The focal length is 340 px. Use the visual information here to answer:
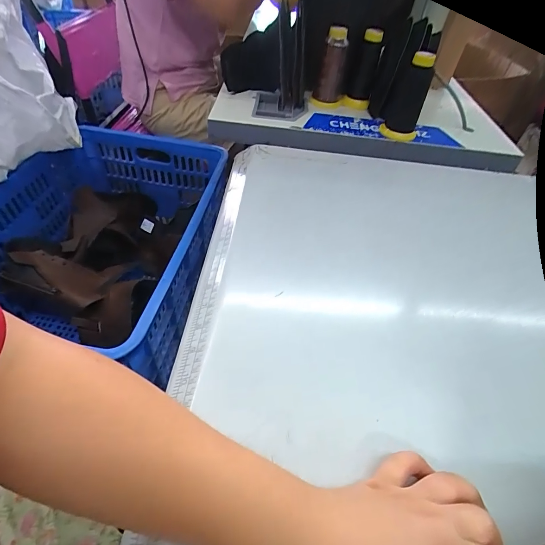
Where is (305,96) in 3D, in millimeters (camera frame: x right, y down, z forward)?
(63, -339, 647)

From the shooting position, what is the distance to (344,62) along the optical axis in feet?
1.943

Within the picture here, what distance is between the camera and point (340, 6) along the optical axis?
0.570m

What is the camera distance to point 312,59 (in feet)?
1.912

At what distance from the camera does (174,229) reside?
806 millimetres

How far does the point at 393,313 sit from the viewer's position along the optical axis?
1391mm

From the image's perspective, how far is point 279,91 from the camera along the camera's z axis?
0.636 metres

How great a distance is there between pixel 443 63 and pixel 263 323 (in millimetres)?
1017

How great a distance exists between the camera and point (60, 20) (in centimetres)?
133.2

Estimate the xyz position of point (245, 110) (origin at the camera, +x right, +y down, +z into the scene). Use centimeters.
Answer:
(-4.6, -27.9, 57.6)

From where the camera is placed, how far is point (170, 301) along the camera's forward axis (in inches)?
23.16

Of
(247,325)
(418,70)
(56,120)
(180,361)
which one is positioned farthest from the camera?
(247,325)

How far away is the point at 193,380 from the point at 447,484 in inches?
8.01

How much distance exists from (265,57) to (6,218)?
595 mm

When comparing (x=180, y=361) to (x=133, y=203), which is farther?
(x=133, y=203)

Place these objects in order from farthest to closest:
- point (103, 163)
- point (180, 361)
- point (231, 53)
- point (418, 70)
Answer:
point (103, 163), point (231, 53), point (418, 70), point (180, 361)

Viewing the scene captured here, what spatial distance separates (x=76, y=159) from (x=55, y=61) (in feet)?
0.825

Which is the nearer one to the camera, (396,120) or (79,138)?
(396,120)

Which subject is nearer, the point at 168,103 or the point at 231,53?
the point at 231,53

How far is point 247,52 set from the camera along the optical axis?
62.6 centimetres

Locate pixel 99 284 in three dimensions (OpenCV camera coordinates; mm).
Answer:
(-366, 25, 710)

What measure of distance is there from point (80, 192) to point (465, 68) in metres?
1.288

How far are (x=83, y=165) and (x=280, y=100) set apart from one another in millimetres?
512
